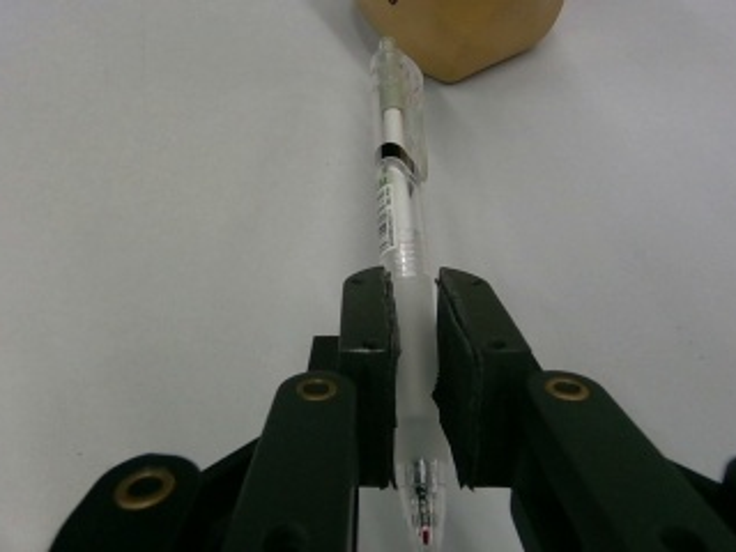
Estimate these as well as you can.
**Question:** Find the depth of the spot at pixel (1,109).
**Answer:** approximately 7.3 inches

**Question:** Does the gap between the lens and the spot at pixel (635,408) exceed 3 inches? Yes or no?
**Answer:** yes

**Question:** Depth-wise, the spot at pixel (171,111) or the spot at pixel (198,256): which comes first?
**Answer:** the spot at pixel (198,256)

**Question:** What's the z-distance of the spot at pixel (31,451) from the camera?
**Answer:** approximately 5.1 inches

